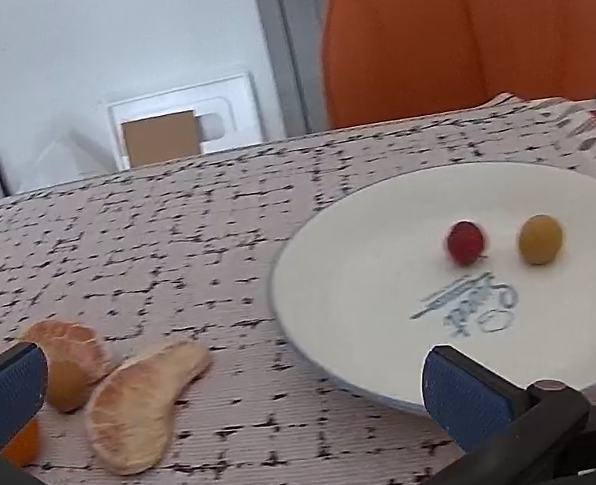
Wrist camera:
Is the spot at pixel <59, 353> nearer to the camera than the spot at pixel <28, 71>, or the other way round?
A) the spot at pixel <28, 71> B) the spot at pixel <59, 353>
B) the spot at pixel <59, 353>
Give the depth of the spot at pixel <524, 135> relative to the camera.
A) 447 millimeters B) 204 millimeters
A) 447 millimeters
Compute the depth of the spot at pixel <402, 420> in camera coordinates.
A) 241 millimeters B) 460 millimeters
A) 241 millimeters
How far away does the spot at pixel <16, 274> sit from the point where this was shot?
A) 423 millimeters B) 669 millimeters C) 267 millimeters D) 1057 millimeters
A) 423 millimeters
How far does the camera sit from the spot at pixel <213, 419>?
A) 400 millimeters B) 171 millimeters C) 261 millimeters D) 111 millimeters
C) 261 millimeters
So how far away from us is the spot at pixel <411, 110> in this picture?
A) 737 millimeters B) 1593 millimeters C) 341 millimeters D) 3446 millimeters
A) 737 millimeters
